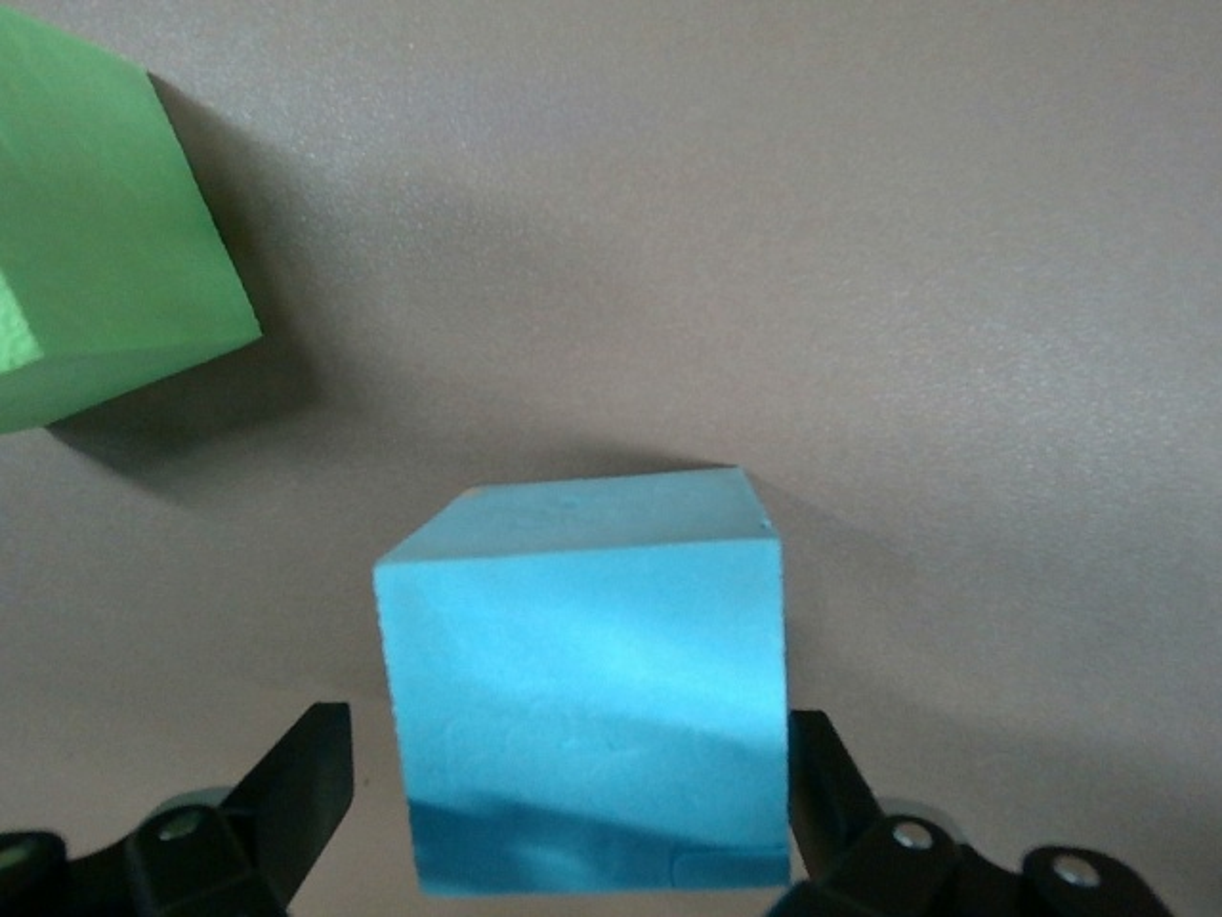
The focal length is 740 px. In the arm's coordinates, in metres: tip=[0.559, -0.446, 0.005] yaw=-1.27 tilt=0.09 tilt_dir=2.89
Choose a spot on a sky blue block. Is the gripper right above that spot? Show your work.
Sky blue block: at (583, 686)
Spot straight below the gripper: (570, 746)
Offset right in the picture ≈ 0.008 m
Offset up in the picture ≈ 0.037 m
Picture right, in the arm's axes = (cos(yaw), sin(yaw)) = (cos(-1.27), sin(-1.27)) = (0.296, -0.955)
Picture up, in the arm's axes = (-sin(yaw), cos(yaw)) = (0.955, 0.296)
Move = offset right · picture right + offset up · picture up = 0.008 · (0.296, -0.955) + 0.037 · (0.955, 0.296) = (0.038, 0.003) m
Goal = tip + move = (0.559, -0.446) + (0.038, 0.003) = (0.597, -0.443) m
Length of the move = √(0.038² + 0.003²) = 0.038 m
Lined up (within 0.02 m)? 0.038 ≥ 0.02, so no
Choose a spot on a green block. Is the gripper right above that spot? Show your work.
Green block: at (98, 251)
Spot straight below the gripper: (570, 746)
Offset right in the picture ≈ -0.075 m
Offset up in the picture ≈ 0.105 m
Picture right, in the arm's axes = (cos(yaw), sin(yaw)) = (cos(-1.27), sin(-1.27)) = (0.296, -0.955)
Picture up, in the arm's axes = (-sin(yaw), cos(yaw)) = (0.955, 0.296)
Move = offset right · picture right + offset up · picture up = -0.075 · (0.296, -0.955) + 0.105 · (0.955, 0.296) = (0.078, 0.103) m
Goal = tip + move = (0.559, -0.446) + (0.078, 0.103) = (0.637, -0.343) m
Length of the move = √(0.078² + 0.103²) = 0.129 m
Lined up (within 0.02 m)? 0.129 ≥ 0.02, so no
